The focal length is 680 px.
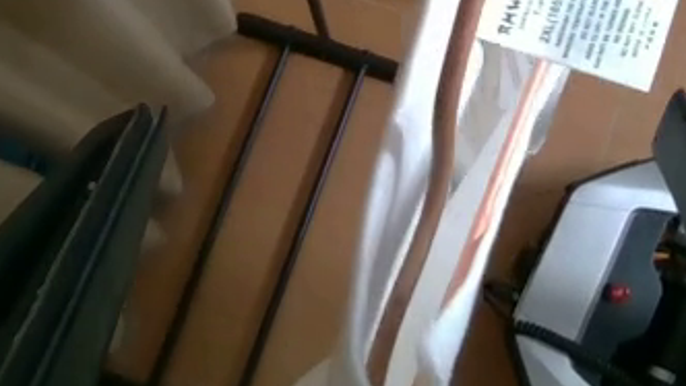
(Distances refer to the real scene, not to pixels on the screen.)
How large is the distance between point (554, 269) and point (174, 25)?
78.0 centimetres

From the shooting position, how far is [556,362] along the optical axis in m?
1.103

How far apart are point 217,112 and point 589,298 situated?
31.01 inches

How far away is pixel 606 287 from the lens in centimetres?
107.2

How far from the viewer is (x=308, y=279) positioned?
1292mm

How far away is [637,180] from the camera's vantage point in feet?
3.445

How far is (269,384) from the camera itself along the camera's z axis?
1.263 meters

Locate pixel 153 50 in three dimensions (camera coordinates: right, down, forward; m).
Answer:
(-0.312, -0.237, 1.107)

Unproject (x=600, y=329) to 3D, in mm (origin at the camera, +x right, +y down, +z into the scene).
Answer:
(411, 217, 1074)

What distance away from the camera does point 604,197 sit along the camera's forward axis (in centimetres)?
106.1

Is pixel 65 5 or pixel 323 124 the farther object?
pixel 323 124

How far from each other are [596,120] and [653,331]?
0.442m

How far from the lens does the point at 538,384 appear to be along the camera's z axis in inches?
44.38

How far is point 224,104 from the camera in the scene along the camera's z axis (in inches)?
54.03

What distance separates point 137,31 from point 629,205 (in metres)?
0.814

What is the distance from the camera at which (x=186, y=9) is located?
119.1 centimetres

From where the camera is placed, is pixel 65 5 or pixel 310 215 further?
pixel 310 215

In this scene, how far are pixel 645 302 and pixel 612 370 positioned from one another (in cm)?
12.2

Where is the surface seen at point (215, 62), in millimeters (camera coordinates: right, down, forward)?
(-263, -271, 1386)

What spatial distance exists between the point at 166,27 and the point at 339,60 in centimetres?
35.0
